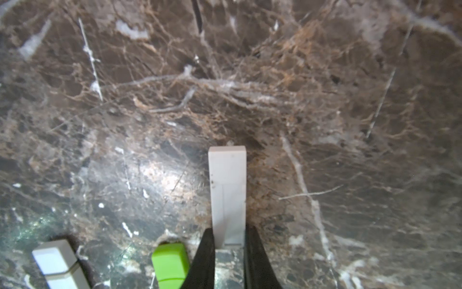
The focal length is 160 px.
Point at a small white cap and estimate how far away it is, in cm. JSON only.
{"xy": [53, 255], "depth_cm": 9.8}
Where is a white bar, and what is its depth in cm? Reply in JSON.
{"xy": [227, 158], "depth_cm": 7.4}
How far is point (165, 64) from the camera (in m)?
0.079
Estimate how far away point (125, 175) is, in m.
0.092
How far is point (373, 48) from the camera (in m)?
0.074
